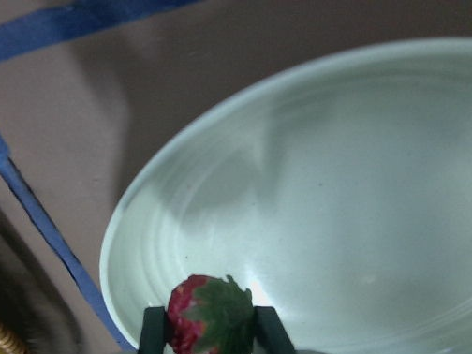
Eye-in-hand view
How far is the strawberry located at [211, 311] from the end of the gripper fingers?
I estimate 0.026 m.
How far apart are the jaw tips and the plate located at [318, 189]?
Distance is 0.064 m.
